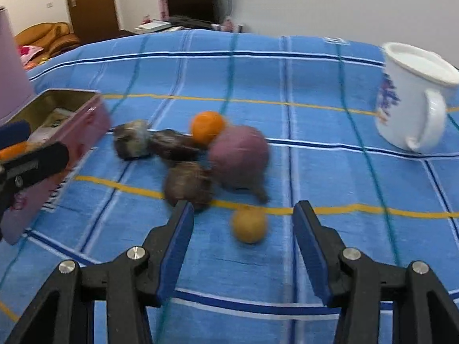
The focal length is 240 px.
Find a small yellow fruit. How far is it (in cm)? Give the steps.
Position in the image: (249, 224)
Opposite edges: (231, 225), (267, 225)
Apparent size = 267 - 231 = 36 px
True size ≈ 2.4 cm
Distance = focal length * true size / apparent size = 240 * 2.4 / 36 = 16.0 cm
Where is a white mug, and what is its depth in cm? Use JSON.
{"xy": [414, 104], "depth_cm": 19.1}
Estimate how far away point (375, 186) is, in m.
0.185
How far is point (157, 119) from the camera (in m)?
0.278
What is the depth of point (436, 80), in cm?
16.2
